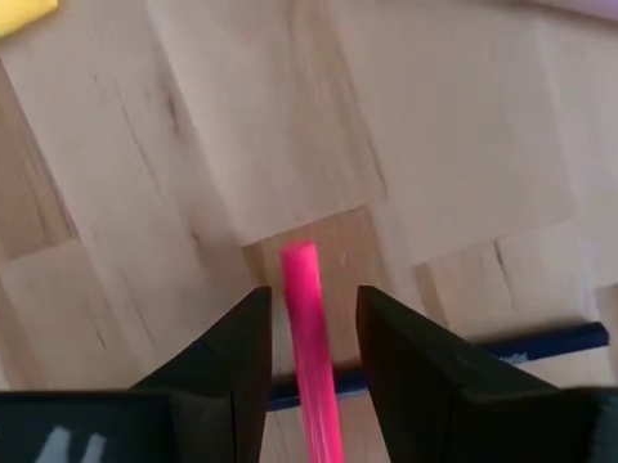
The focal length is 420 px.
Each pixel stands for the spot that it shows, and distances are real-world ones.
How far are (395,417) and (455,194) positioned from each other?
6.3 cm

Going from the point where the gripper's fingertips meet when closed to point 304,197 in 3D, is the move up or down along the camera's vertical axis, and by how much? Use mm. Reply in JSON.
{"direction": "up", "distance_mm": 28}

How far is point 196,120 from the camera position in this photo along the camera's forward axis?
0.371 ft

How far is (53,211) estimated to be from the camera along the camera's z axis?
0.12 meters

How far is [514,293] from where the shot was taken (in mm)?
124

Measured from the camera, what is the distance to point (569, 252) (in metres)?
0.12

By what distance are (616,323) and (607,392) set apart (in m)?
0.11

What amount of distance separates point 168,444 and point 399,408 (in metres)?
0.05

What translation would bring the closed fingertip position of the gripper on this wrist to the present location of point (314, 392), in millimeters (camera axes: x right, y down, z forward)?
(-1, 27, 9)

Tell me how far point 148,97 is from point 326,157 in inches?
2.04

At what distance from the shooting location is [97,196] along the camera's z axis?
116 millimetres

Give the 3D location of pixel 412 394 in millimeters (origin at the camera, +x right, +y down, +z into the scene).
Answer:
(18, 28, 73)

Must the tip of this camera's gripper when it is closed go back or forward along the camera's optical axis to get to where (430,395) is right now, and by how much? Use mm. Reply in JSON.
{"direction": "back", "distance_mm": 43}

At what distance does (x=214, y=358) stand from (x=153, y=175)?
0.07 metres

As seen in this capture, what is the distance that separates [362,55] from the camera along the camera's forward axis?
11.1cm

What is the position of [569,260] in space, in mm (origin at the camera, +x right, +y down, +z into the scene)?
(73, 8, 122)

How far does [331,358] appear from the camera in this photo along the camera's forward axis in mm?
122

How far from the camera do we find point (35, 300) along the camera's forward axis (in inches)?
4.80

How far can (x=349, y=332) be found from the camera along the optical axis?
0.410 feet

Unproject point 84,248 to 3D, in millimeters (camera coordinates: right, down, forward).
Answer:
(-67, 5, 119)

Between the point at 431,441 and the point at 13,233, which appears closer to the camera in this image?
the point at 431,441

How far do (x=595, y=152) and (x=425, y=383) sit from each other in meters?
0.09

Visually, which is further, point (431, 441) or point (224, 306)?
point (224, 306)

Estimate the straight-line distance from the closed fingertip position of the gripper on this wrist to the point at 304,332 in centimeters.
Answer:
1.2

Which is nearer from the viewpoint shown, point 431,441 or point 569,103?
point 431,441
